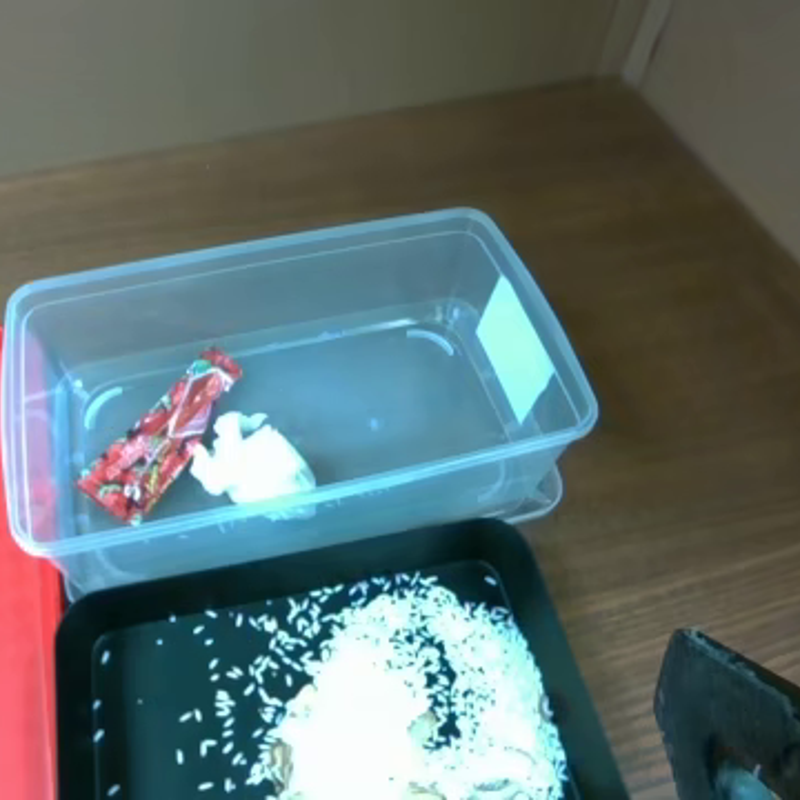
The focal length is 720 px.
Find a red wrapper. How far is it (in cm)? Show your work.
Position in the image: (143, 463)
Edges: (105, 506), (228, 357)
Span in the image = √((228 − 105)² + (506 − 357)²) = 193 px
True span ≈ 13.0 cm
Distance = focal length × true span ÷ span in the image = 720 × 13.0 ÷ 193 = 48.5 cm
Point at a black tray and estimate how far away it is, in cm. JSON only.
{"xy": [127, 696], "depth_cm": 39.9}
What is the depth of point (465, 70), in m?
0.698
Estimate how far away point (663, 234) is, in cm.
61.8
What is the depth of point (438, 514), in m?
0.437
